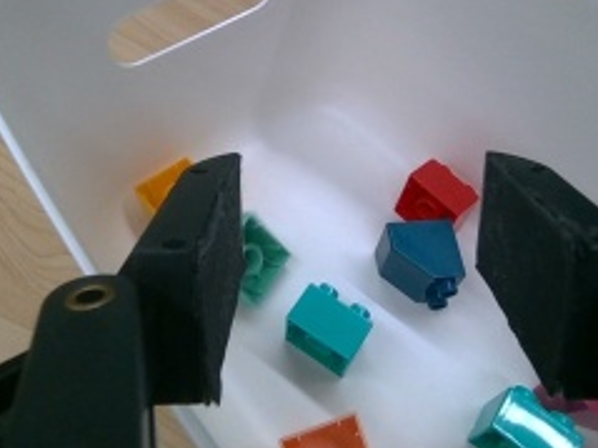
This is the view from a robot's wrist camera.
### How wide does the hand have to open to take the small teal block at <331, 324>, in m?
0.031 m

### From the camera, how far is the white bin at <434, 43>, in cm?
24.7 cm

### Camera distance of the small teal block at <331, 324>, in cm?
22.3 cm

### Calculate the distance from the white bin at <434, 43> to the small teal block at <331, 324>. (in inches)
5.2 in

